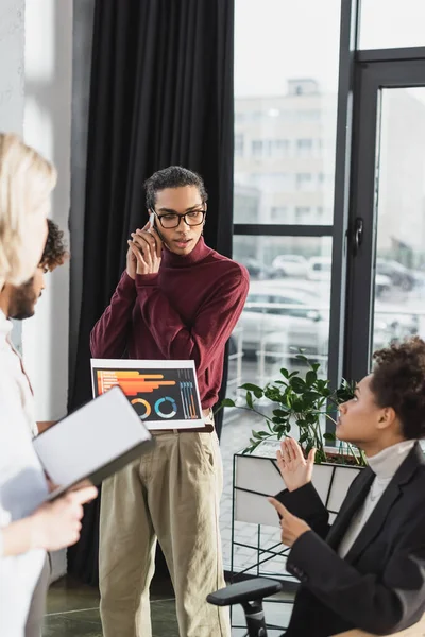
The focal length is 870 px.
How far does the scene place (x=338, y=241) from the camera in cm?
348

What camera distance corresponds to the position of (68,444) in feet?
5.02

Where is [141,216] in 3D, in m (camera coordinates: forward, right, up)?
(3.55, -0.29, 0.42)

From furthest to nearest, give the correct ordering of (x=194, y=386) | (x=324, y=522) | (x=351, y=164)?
(x=351, y=164) → (x=194, y=386) → (x=324, y=522)

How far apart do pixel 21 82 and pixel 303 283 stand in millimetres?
1376

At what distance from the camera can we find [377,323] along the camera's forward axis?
3562 millimetres

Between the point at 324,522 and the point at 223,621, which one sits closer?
the point at 324,522

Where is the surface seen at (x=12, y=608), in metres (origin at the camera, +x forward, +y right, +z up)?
(1.45, -0.33, -0.48)

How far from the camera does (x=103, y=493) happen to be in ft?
8.99

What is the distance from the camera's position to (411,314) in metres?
3.52

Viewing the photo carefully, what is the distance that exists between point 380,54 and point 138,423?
2449 mm

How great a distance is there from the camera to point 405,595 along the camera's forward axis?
5.28 ft

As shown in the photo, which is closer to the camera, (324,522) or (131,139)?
(324,522)

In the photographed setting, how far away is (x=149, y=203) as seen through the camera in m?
2.71

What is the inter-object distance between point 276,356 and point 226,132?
3.14 feet

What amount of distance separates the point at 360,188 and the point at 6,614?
2484 mm

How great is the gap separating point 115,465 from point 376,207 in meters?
2.34

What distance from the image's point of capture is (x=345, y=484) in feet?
8.65

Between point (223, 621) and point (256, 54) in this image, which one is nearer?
point (223, 621)

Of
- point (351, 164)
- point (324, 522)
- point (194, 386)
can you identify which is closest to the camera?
point (324, 522)

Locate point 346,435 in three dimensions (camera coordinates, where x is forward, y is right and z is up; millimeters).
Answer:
(1882, 290, -253)

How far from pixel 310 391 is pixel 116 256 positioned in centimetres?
128

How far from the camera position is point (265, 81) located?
3629 millimetres
